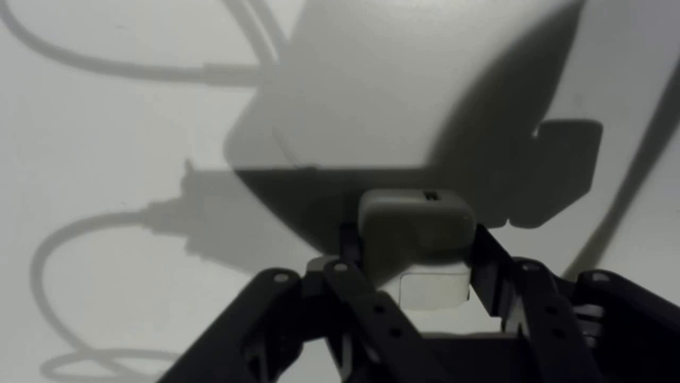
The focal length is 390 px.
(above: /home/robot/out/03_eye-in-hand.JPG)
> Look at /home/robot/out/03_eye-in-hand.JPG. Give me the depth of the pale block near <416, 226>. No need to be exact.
0.15 m.
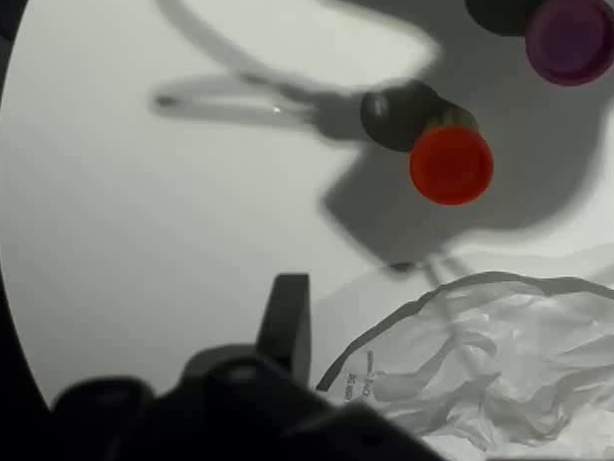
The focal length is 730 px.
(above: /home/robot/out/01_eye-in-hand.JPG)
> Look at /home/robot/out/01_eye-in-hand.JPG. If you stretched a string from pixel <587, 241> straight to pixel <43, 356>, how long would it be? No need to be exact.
0.46 m.
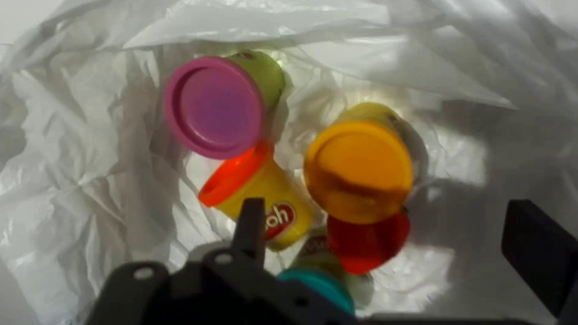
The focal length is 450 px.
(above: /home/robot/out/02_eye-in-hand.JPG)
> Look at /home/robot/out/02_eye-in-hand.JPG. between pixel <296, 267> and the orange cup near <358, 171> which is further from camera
Pixel <296, 267>.
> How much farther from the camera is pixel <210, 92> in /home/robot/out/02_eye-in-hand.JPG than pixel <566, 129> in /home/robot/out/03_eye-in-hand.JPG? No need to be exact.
0.05 m.
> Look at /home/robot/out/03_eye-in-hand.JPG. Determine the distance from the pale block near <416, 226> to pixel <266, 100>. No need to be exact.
0.08 m.
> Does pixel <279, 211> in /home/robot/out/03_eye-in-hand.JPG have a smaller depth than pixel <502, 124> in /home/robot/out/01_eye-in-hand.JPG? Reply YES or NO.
YES.
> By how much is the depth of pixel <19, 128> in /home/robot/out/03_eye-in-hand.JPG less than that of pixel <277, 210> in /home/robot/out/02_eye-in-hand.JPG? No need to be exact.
0.07 m.
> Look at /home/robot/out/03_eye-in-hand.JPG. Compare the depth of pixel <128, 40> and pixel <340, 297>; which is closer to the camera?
Pixel <340, 297>.
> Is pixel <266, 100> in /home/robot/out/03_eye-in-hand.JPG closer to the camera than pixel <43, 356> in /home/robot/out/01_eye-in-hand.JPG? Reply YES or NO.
YES.
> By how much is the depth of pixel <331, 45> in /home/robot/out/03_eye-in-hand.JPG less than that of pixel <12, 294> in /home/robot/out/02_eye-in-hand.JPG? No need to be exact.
0.27 m.
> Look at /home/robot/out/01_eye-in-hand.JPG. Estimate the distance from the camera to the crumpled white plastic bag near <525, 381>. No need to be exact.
0.55 m.
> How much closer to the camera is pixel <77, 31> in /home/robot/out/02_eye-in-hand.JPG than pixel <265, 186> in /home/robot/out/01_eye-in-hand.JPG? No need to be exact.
0.34 m.
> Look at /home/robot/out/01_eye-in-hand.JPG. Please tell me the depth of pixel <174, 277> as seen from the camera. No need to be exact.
0.58 m.
